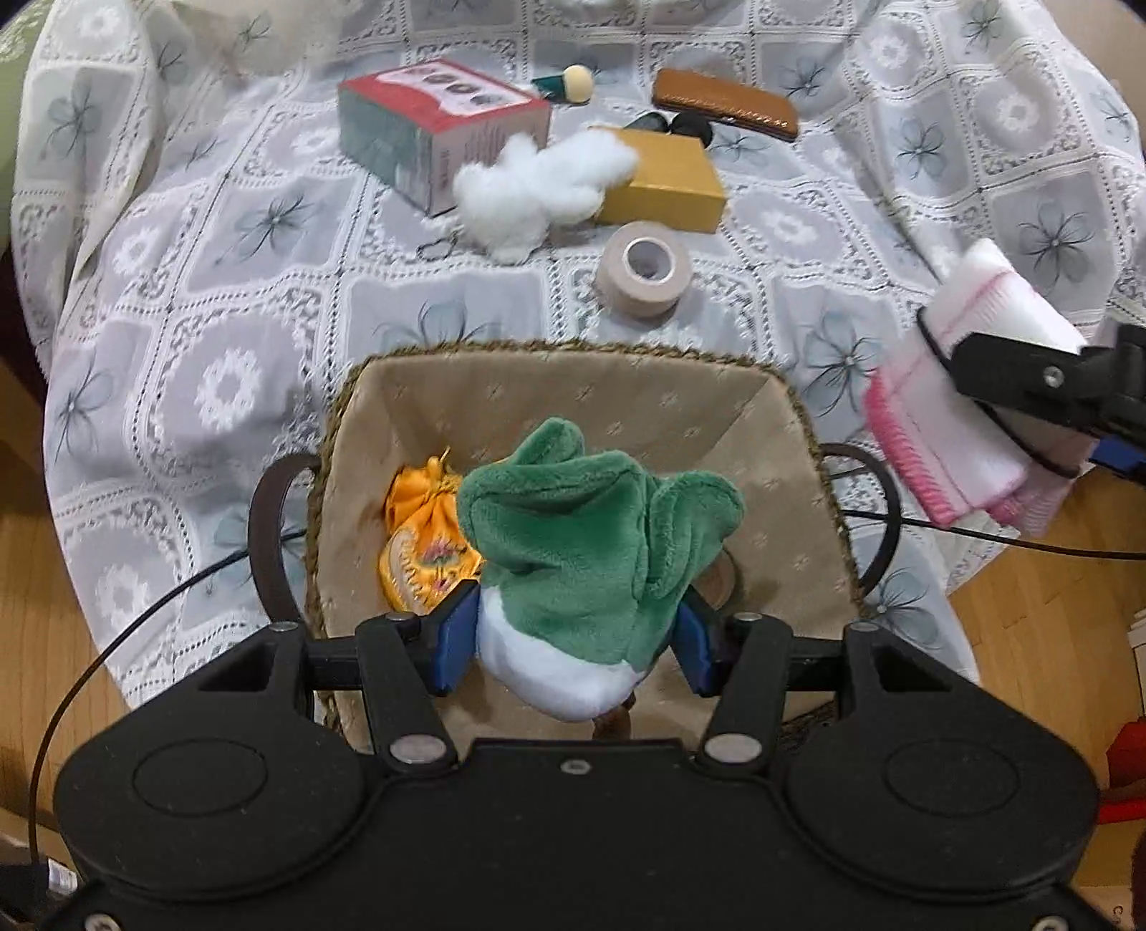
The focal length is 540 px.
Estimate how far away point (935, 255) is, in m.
0.339
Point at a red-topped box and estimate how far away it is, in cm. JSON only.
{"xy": [437, 129], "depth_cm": 24.8}
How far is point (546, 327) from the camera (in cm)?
26.3
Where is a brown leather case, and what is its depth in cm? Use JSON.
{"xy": [724, 112], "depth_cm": 41.1}
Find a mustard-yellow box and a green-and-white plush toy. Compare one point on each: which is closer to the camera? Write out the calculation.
Mustard-yellow box: at (667, 180), depth ≈ 29.4 cm
Green-and-white plush toy: at (595, 531), depth ≈ 11.2 cm
Depths: 11.2 < 29.4
Answer: green-and-white plush toy
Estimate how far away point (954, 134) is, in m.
0.312
